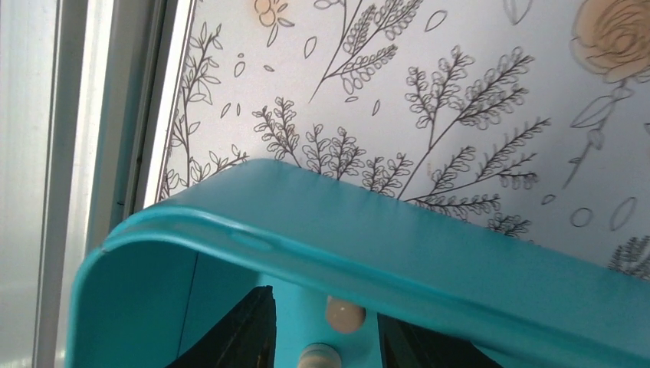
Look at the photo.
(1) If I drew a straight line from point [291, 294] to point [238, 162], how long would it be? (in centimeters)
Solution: 5.2cm.
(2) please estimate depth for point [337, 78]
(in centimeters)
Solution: 10.2cm.
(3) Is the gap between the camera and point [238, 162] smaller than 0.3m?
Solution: Yep.
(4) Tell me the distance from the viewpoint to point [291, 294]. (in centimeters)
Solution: 12.1cm.
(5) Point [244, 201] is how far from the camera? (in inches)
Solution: 2.8in.
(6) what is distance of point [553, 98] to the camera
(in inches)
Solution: 3.7in.
